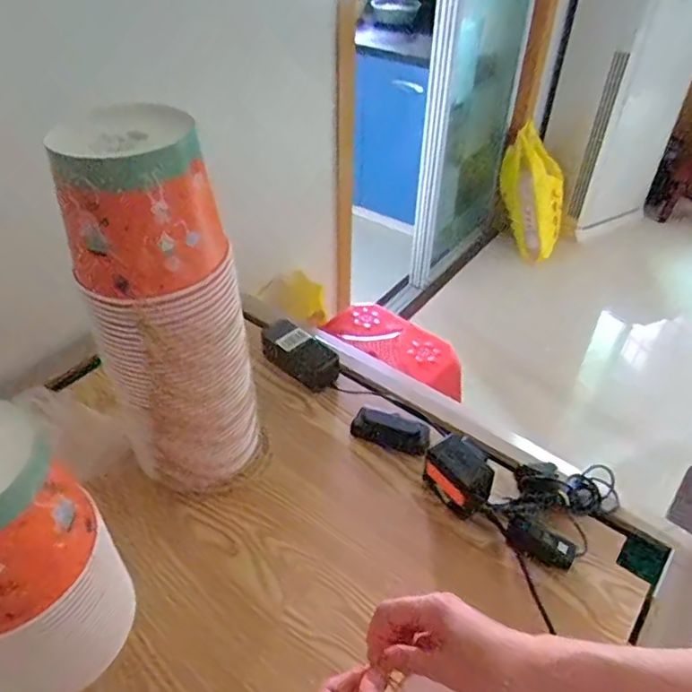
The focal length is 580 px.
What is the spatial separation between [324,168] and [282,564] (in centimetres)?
110.1

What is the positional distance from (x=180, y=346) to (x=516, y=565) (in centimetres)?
45.1

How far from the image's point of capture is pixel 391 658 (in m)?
0.444

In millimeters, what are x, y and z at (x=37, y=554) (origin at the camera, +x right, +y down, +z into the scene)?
(-242, 164, 458)

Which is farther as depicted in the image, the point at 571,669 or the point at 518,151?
the point at 518,151

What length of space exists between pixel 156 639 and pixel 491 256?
239.8cm

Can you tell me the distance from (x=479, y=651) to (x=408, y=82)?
2.212 m

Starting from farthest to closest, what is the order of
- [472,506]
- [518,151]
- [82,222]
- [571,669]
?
1. [518,151]
2. [472,506]
3. [82,222]
4. [571,669]

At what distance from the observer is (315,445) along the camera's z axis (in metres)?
0.806

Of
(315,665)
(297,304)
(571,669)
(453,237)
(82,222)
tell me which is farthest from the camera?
(453,237)

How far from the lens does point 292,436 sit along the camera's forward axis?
81.4 centimetres

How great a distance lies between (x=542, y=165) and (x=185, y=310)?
210.6 centimetres

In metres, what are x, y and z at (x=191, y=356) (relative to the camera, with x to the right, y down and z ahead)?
(-0.160, 0.011, 0.604)

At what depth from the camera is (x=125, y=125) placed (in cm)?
54.9

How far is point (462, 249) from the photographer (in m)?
2.544

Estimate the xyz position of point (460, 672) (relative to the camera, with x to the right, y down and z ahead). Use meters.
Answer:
(0.084, 0.240, 0.429)

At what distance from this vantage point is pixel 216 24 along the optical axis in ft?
4.281

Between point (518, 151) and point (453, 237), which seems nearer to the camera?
point (518, 151)

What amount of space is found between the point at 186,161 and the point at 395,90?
1.996 meters

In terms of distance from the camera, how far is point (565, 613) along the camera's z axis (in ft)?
2.101

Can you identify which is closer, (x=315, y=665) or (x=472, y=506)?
(x=315, y=665)

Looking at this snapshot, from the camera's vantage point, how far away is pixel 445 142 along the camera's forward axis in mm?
2206

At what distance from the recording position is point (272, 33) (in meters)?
1.276
